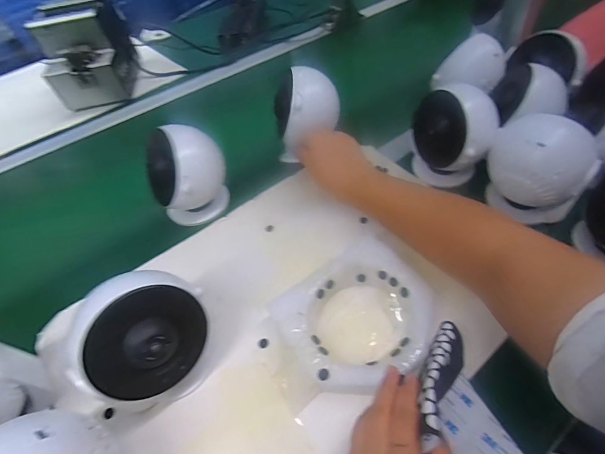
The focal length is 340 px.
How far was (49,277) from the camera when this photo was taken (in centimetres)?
127.4

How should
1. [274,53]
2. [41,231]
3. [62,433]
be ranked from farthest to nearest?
[41,231]
[274,53]
[62,433]

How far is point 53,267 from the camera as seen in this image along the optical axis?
4.129 ft

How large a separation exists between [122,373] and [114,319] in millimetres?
46

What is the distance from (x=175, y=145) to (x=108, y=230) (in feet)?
3.488

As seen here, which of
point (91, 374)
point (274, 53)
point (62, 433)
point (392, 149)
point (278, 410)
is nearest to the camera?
point (62, 433)

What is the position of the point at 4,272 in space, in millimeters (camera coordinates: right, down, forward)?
(-961, 147, 1204)

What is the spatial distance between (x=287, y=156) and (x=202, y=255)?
0.180 meters

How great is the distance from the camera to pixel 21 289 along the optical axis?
124.9cm

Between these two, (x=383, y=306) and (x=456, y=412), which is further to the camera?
(x=383, y=306)

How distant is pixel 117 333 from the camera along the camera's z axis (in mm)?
281

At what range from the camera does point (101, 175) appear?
1.251 metres

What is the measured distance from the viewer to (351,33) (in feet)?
2.830

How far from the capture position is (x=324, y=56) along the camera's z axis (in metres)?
0.924

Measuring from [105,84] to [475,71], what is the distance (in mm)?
680

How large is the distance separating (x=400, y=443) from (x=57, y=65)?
0.833 meters

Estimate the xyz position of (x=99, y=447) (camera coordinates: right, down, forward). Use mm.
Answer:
(-146, 160, 262)

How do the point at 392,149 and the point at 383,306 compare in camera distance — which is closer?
the point at 383,306

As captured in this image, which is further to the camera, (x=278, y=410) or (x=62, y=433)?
(x=278, y=410)

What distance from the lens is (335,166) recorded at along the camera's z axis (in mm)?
423

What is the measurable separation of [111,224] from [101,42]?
77.6 centimetres

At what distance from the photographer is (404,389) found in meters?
0.249

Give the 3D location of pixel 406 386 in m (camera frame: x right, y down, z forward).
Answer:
(0.078, 0.119, 0.251)
